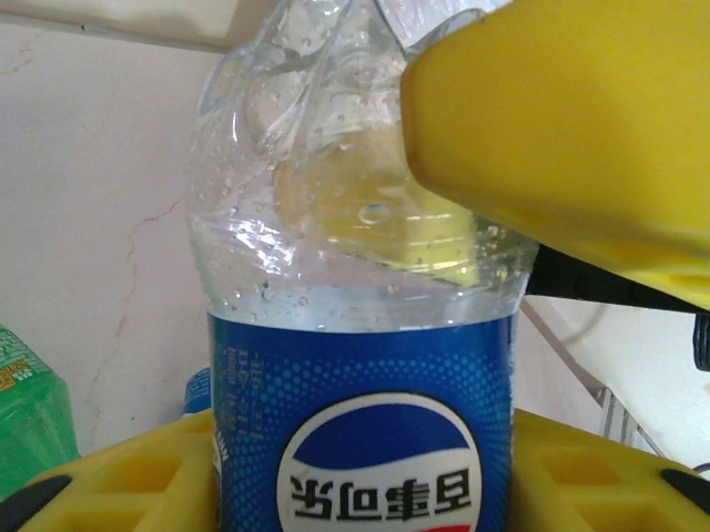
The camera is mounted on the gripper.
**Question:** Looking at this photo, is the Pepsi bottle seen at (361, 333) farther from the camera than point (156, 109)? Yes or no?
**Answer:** No

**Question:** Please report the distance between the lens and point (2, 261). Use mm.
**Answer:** About 271 mm

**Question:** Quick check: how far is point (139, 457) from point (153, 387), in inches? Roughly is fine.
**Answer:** About 9 in

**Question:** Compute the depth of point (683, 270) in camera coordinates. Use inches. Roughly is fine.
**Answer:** About 2 in

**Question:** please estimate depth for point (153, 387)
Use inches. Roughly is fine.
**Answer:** About 11 in

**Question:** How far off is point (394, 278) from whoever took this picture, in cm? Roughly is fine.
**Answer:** About 6 cm

